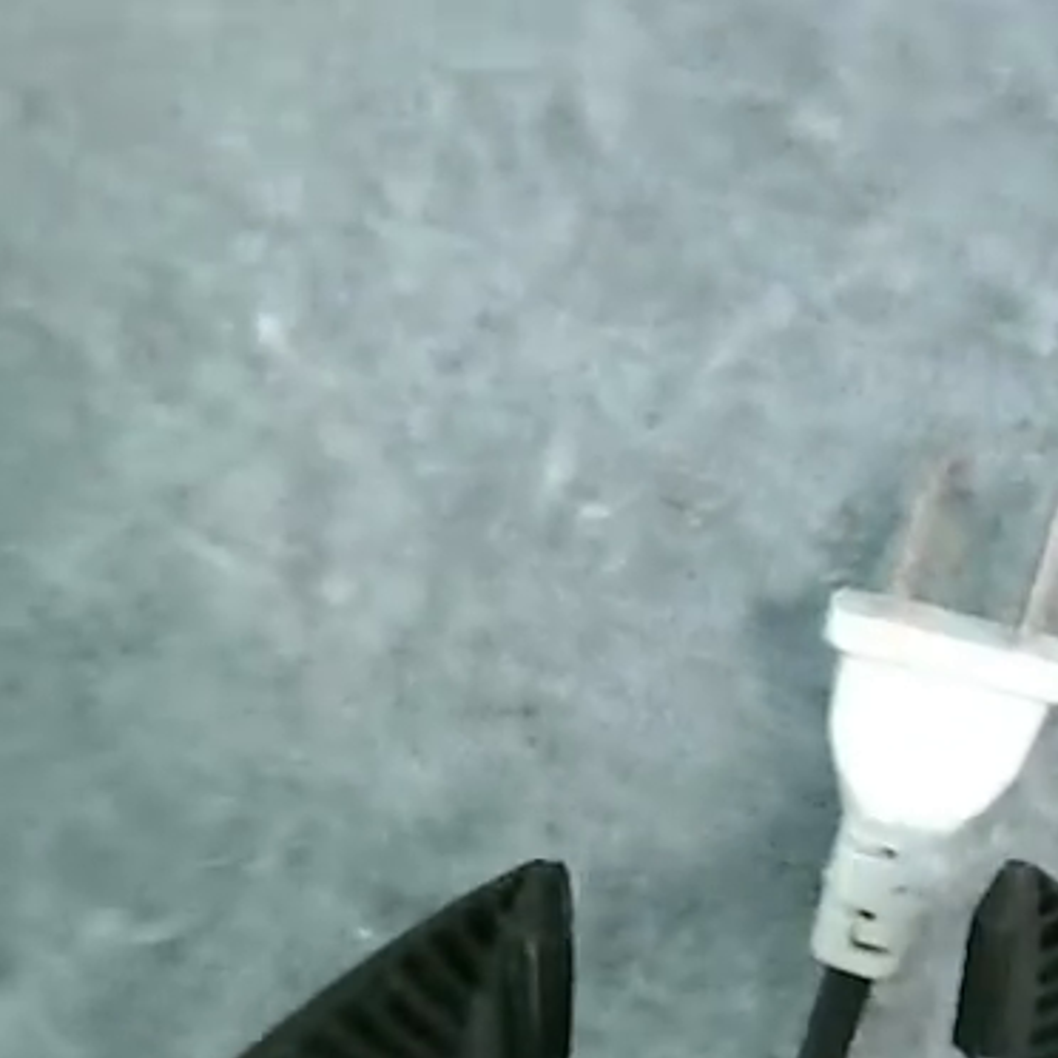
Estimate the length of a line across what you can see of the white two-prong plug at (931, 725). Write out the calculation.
Physical span: about 2.2 cm
Opposite edges: (831, 722), (1038, 729)
Apparent span = sqrt((1038 - 831)^2 + (729 - 722)^2) = 207 px
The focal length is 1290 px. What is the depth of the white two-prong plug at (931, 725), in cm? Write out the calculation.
Distance = focal length * physical span / apparent span = 1290 * 2.2 / 207 = 13.7 cm
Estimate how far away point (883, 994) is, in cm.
16.1
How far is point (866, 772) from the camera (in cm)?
14.4
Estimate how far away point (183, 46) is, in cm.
12.8
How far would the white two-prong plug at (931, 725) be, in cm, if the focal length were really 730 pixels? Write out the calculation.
Distance = focal length * physical span / apparent span = 730 * 2.2 / 207 = 7.8 cm
